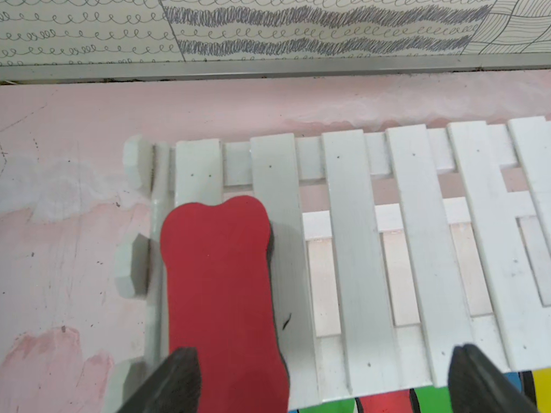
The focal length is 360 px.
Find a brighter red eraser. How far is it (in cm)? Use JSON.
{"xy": [214, 241], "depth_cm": 12.4}
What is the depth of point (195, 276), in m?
0.12
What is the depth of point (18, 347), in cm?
36.5
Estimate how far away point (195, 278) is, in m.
0.12
